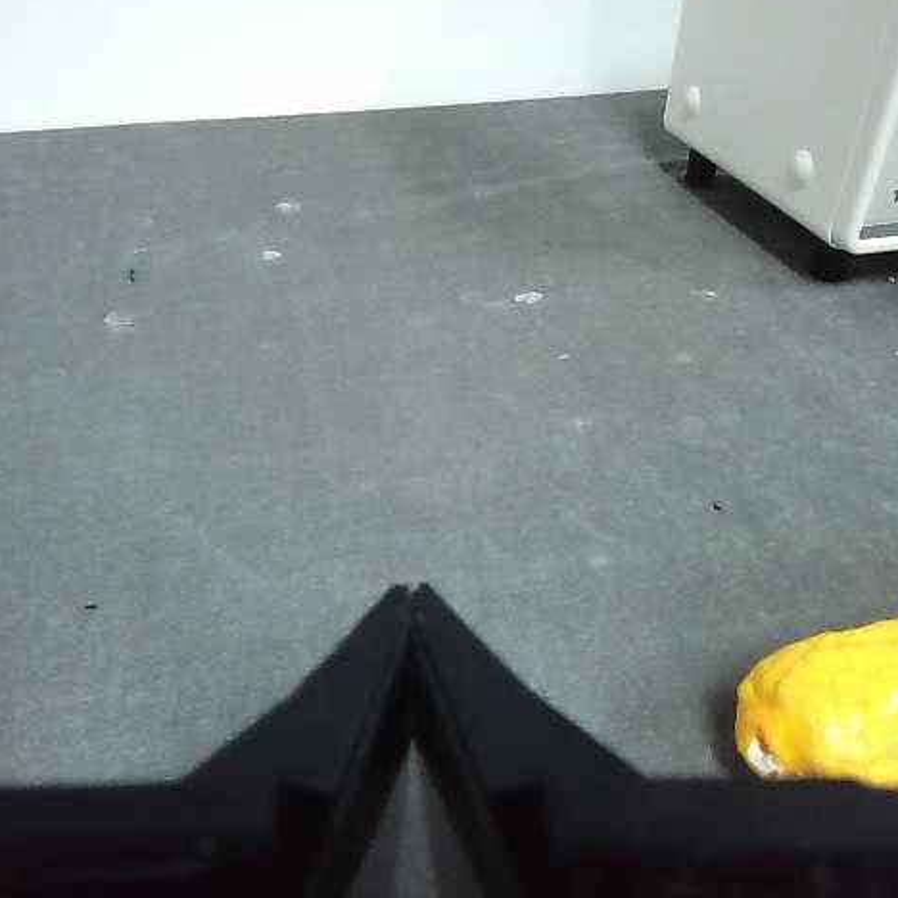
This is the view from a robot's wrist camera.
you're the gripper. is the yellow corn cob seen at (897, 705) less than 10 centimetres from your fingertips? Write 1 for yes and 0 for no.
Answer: 0
